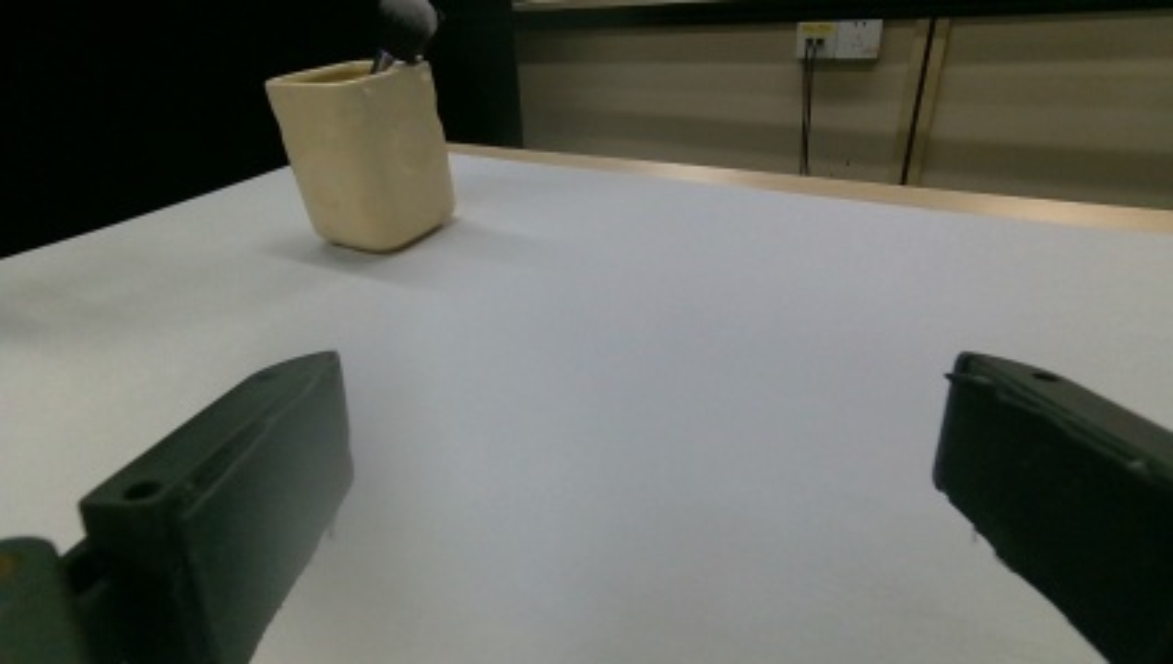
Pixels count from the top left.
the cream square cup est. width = 0.10 m
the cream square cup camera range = 0.35 m
